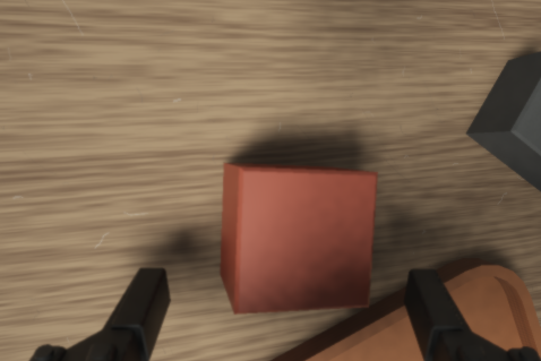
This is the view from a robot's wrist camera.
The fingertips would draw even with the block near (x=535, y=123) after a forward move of 2.2 inches.
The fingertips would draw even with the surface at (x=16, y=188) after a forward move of 0.9 inches.
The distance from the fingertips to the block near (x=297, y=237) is 0.9 inches.
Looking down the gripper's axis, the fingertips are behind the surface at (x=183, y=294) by 0.8 inches.
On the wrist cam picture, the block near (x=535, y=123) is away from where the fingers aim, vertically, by 1.6 inches up.
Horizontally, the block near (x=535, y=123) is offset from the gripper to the right.
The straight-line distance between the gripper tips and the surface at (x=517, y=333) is 5.8 inches.
